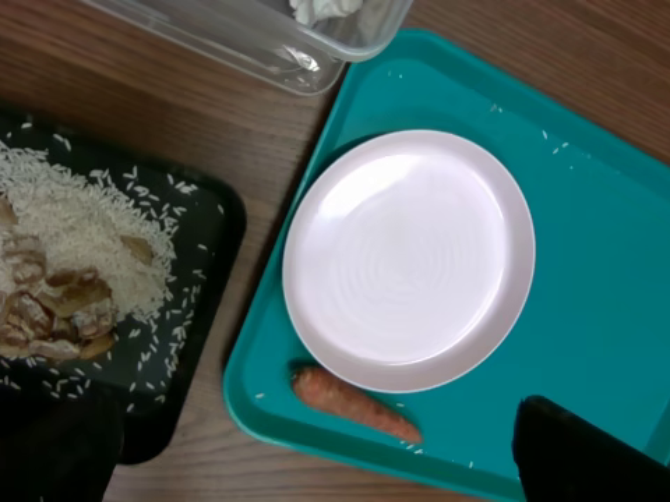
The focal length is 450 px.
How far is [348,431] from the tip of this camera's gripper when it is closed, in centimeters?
27.7

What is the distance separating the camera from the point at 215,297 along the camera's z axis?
0.301 meters

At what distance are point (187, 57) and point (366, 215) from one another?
15.3cm

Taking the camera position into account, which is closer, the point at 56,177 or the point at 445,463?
the point at 56,177

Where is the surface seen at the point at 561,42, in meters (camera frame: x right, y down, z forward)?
(0.166, -0.153, 0.335)

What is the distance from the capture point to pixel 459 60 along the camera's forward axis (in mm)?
303

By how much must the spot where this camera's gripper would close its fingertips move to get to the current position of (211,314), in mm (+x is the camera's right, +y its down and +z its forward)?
(-79, 9, 207)

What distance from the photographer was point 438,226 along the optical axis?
334mm

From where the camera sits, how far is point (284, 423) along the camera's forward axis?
13.16 inches

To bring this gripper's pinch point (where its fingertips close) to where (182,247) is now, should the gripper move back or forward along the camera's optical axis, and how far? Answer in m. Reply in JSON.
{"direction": "forward", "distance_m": 0.198}

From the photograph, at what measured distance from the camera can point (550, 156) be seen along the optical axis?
348 millimetres

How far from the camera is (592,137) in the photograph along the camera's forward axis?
0.344 m

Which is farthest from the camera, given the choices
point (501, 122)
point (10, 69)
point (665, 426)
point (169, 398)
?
point (665, 426)

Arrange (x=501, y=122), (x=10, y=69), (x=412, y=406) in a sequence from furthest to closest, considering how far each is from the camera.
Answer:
(x=412, y=406), (x=501, y=122), (x=10, y=69)

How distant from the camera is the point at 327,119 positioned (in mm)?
304

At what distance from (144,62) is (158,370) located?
200 mm

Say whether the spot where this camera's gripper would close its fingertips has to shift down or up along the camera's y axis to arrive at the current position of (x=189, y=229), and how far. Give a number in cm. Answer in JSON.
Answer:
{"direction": "up", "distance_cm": 4.8}

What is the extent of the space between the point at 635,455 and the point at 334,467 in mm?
324

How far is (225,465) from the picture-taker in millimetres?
333

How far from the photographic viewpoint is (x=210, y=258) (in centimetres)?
29.9

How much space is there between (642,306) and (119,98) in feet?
1.446

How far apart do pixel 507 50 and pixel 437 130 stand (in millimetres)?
77

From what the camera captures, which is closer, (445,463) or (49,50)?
(49,50)

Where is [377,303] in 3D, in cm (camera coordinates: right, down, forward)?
(3.1, 3.8, 33.4)

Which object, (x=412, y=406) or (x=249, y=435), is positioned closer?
(x=249, y=435)

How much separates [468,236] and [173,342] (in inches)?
8.81

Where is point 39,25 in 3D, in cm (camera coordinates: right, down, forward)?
(-17.0, -13.0, 25.3)
